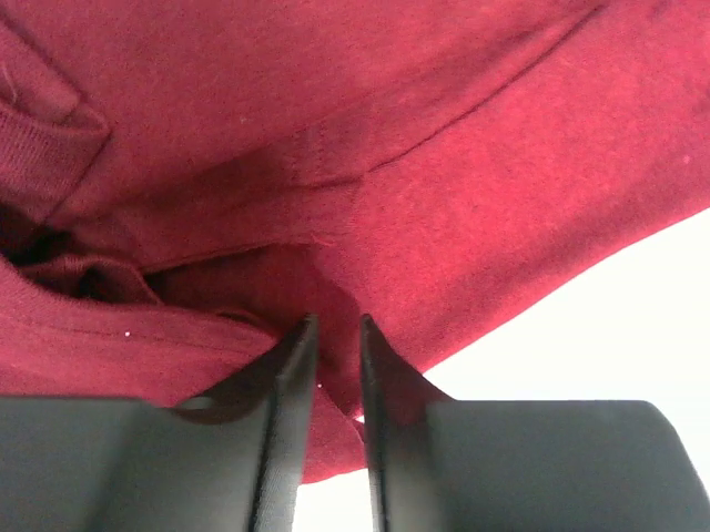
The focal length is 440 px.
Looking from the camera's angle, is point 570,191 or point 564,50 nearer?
point 564,50

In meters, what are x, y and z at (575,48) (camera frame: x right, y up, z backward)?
(0.065, 0.066, -0.127)

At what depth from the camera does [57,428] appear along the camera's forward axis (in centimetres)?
3.2

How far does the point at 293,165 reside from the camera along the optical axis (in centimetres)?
12.5

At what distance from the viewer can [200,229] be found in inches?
4.96

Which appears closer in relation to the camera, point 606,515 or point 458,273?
point 606,515

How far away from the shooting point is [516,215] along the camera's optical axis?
15.4 cm

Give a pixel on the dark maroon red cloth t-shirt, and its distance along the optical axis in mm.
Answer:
[444,166], 140 mm

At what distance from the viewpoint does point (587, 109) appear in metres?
0.137

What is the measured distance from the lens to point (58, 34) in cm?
9.5

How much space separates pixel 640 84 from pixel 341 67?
9.9cm

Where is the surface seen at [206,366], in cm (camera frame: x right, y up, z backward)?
(-5.0, -3.1, -14.5)

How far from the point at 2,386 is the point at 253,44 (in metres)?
0.137

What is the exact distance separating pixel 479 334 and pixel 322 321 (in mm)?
63

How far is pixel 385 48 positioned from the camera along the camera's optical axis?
104 millimetres

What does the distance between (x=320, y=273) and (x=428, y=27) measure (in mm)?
80

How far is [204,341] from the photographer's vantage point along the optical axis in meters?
0.135

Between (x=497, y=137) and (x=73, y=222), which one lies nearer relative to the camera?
(x=73, y=222)
